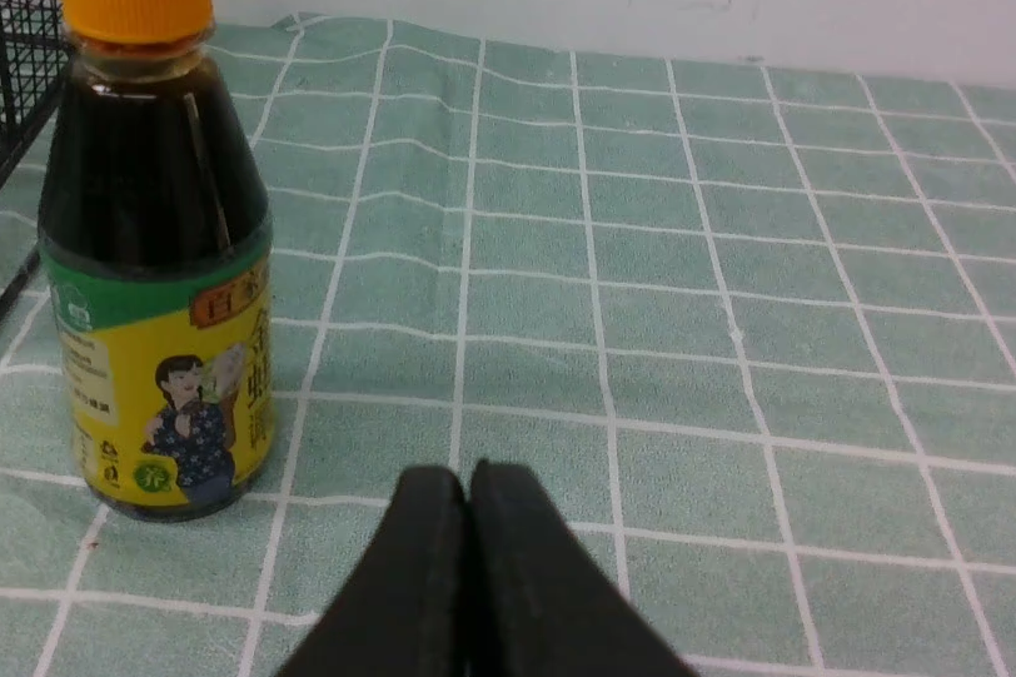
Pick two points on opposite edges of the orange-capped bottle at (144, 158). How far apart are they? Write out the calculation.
Real size: about 4.7 cm
Edges: (47, 159), (252, 158)
Apparent size = sqrt((252 - 47)^2 + (159 - 158)^2) = 205 px
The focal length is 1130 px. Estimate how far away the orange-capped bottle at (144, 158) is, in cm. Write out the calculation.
Distance from the camera = focal length * real size / apparent size = 1130 * 4.7 / 205 = 25.9 cm
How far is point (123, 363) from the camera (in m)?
0.275
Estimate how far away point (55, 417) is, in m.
0.344
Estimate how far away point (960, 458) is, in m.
0.357
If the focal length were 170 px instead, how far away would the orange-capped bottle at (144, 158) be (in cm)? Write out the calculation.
Distance from the camera = focal length * real size / apparent size = 170 * 4.7 / 205 = 3.9 cm
